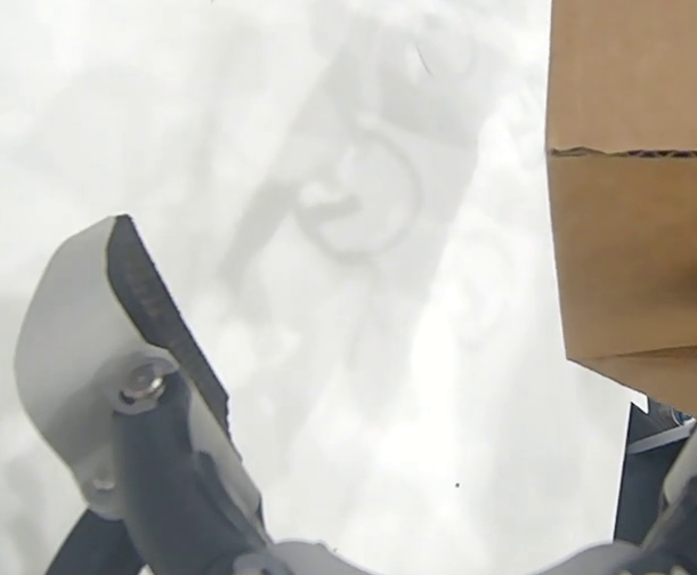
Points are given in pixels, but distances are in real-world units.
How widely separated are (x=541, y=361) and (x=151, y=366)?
0.320 metres

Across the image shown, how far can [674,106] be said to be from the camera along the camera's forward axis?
78mm

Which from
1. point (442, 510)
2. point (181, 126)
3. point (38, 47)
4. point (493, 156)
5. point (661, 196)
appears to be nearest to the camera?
point (661, 196)

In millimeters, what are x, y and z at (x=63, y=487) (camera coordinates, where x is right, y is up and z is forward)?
(-95, -67, 208)

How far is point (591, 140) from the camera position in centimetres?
8.1

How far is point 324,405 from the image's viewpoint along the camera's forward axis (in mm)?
269

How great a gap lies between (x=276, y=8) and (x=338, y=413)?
20.6 cm

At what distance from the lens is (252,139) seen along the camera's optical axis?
266 millimetres

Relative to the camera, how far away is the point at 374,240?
0.979 feet

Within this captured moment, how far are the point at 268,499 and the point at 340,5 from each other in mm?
257

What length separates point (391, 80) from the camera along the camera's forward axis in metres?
0.319

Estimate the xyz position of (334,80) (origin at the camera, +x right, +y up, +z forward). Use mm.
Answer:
(-8, 112, 296)

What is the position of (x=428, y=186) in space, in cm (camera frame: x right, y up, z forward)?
(4.7, 6.1, 32.6)

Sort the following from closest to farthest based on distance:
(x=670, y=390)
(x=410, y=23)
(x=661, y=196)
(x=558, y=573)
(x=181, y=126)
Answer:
(x=558, y=573), (x=661, y=196), (x=670, y=390), (x=181, y=126), (x=410, y=23)

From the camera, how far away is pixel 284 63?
279mm

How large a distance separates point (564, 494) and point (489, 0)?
1.186 feet

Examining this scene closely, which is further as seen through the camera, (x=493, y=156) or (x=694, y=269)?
(x=493, y=156)

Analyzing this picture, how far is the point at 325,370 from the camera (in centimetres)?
27.1

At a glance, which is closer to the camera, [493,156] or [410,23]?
[410,23]

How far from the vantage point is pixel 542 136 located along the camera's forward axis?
0.403 metres

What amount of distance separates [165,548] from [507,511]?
297 millimetres

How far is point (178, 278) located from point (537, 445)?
24.8 centimetres

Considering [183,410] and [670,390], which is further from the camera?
[670,390]
